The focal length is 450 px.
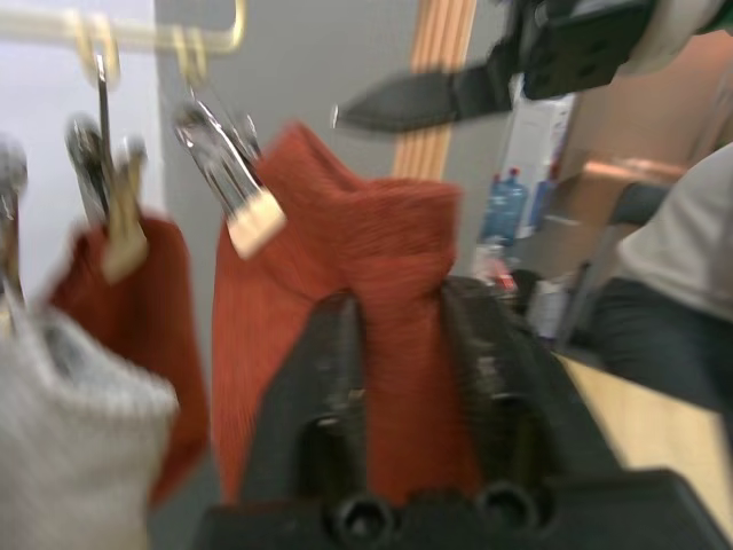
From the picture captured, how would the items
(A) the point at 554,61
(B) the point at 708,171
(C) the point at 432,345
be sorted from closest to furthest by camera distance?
(C) the point at 432,345
(A) the point at 554,61
(B) the point at 708,171

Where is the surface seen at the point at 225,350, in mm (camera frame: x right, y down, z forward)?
(-38, 20, 120)

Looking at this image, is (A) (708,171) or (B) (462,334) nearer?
(B) (462,334)

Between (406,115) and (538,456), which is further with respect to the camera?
(406,115)

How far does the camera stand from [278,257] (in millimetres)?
112

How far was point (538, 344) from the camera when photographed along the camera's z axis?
0.248ft

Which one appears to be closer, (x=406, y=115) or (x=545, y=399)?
(x=545, y=399)

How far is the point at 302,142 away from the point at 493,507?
8.5 cm

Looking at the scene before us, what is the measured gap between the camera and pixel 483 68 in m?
0.180

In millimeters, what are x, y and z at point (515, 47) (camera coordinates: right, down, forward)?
(51, -79, 158)

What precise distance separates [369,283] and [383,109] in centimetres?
12.1

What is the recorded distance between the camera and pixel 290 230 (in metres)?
0.108

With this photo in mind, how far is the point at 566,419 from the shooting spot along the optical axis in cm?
6.3

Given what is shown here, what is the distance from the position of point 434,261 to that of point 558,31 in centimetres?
9.8

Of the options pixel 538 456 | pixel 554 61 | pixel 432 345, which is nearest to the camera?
pixel 538 456

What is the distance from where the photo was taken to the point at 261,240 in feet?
0.379

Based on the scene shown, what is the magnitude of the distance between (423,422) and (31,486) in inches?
5.70

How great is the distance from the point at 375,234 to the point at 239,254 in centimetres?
4.6

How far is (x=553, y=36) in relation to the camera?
0.141 meters

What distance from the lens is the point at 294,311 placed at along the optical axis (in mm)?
109

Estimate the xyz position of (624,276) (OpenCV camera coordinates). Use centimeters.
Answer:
(56.4, 0.2, 100.0)

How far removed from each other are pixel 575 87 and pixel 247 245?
13.8cm

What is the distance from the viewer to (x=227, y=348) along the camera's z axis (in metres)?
0.119
